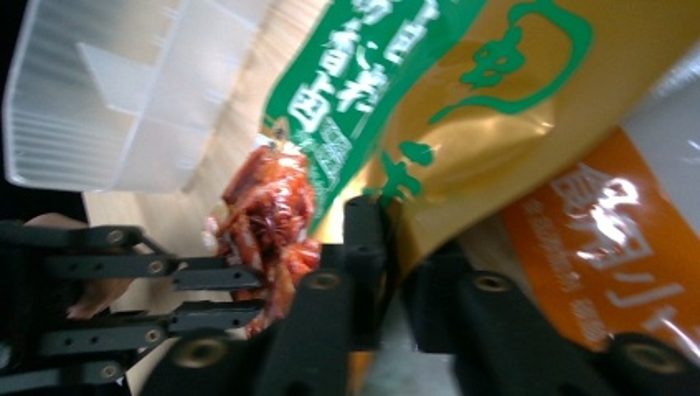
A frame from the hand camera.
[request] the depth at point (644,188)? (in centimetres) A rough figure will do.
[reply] 9
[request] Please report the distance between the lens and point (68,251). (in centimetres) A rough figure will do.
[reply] 16
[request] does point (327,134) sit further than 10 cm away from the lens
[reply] yep
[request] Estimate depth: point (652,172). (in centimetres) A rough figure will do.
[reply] 9
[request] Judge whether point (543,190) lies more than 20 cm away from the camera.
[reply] nope
